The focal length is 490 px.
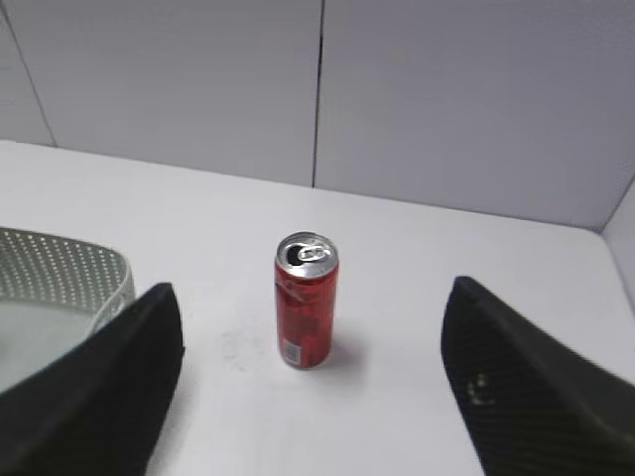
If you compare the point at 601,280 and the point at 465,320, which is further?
the point at 601,280

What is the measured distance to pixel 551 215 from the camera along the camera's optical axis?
63.7 cm

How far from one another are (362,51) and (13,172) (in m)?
0.515

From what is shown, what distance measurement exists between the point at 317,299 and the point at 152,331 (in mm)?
310

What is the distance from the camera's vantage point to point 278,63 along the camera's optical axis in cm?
57.5

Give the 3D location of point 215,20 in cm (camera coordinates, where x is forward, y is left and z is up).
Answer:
(55.7, 11.8, 22.7)

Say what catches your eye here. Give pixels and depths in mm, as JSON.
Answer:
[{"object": "cola", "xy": [306, 313], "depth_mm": 416}]

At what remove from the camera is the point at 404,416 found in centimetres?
44.7

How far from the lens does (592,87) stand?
0.521 metres

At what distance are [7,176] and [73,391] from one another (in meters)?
0.733

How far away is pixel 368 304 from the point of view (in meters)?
0.537

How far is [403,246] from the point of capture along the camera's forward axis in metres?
0.604

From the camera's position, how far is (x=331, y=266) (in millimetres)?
397

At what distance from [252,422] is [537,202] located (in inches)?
17.27

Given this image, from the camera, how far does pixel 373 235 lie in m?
0.617

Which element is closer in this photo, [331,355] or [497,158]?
[331,355]

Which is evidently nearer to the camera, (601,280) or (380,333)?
(380,333)

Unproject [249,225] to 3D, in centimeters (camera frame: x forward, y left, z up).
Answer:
(62.5, 9.0, -0.7)
